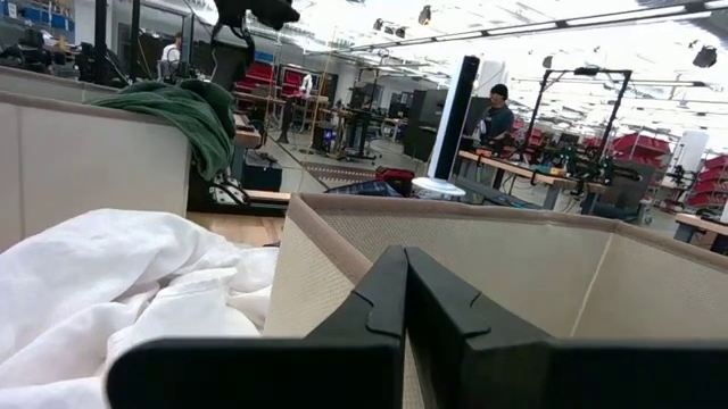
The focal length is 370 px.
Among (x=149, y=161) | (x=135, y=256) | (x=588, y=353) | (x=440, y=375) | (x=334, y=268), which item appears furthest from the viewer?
(x=149, y=161)

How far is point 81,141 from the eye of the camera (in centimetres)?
38.0

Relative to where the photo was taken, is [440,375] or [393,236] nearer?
[440,375]

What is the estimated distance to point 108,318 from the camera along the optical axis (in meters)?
0.26

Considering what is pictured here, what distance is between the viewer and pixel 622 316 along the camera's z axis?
318mm

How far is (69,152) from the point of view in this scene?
37.9 centimetres

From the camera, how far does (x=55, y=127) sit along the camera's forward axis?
1.205 feet

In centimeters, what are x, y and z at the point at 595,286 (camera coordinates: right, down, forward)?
(22.2, 8.0, 34.5)

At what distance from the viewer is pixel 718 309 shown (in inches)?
9.59

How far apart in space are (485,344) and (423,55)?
6036 mm

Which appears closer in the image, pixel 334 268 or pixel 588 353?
pixel 588 353

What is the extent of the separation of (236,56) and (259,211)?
0.34 meters

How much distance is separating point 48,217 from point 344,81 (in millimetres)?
5462

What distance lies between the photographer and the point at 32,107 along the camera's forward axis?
356mm

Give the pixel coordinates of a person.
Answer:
(498, 114)

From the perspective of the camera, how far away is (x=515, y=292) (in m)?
0.30

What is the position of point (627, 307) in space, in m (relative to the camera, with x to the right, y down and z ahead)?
(0.231, 0.092, 0.315)

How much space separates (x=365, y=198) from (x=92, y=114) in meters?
0.35
